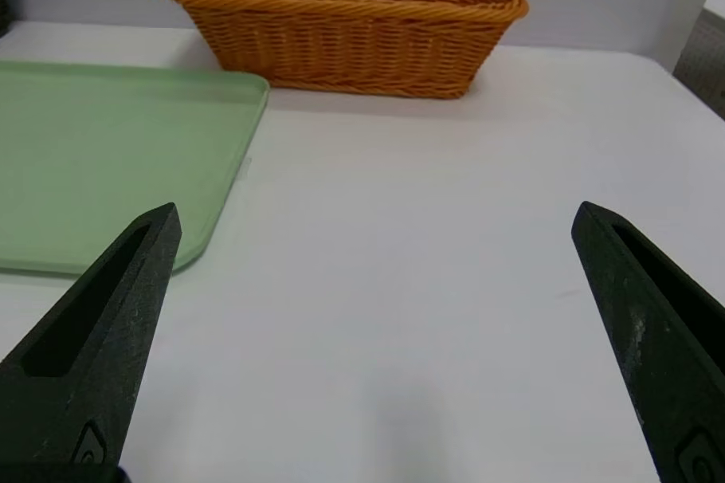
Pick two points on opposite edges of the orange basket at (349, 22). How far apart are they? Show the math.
Physical size ≈ 25.3 cm
Edge pixels: (188, 13), (505, 31)
Size in pixels = sqrt((505 - 188)^2 + (31 - 13)^2) = 318 px
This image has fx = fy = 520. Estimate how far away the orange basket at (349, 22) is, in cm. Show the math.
Distance = focal length * physical size / size in pixels = 520 * 25.3 / 318 = 41.4 cm
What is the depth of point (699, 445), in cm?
7.4
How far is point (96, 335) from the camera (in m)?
0.079
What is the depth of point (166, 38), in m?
0.578
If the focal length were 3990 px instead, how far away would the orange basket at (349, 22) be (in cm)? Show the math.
Distance = focal length * physical size / size in pixels = 3990 * 25.3 / 318 = 317.4 cm
